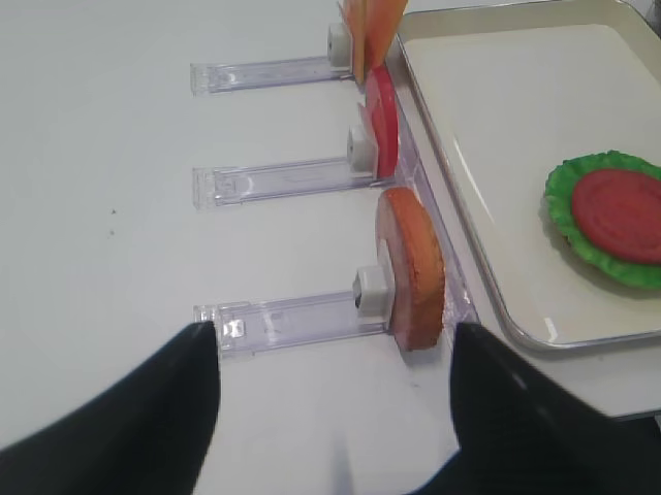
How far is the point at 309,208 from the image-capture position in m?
0.397

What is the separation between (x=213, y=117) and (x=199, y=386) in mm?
386

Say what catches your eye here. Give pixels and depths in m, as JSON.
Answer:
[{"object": "cheese", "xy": [358, 31], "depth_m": 0.436}]

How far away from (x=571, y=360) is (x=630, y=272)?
0.072 metres

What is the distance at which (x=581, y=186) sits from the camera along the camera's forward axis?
0.374m

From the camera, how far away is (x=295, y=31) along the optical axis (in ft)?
1.752

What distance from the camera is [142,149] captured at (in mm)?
434

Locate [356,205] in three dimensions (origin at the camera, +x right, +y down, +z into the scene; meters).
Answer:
(0.020, -0.015, 0.400)

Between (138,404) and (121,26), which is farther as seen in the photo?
(121,26)

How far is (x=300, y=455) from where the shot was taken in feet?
0.959

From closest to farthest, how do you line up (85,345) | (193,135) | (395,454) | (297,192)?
1. (395,454)
2. (85,345)
3. (297,192)
4. (193,135)

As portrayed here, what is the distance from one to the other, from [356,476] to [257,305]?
0.407 ft

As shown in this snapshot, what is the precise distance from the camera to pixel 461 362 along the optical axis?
4.38 inches

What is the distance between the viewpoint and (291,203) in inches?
15.78

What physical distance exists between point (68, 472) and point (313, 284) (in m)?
0.297

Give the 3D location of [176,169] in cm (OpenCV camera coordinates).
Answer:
(-12.9, -4.6, 42.0)

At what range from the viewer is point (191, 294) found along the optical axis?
1.156 ft

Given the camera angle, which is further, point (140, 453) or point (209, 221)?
point (209, 221)
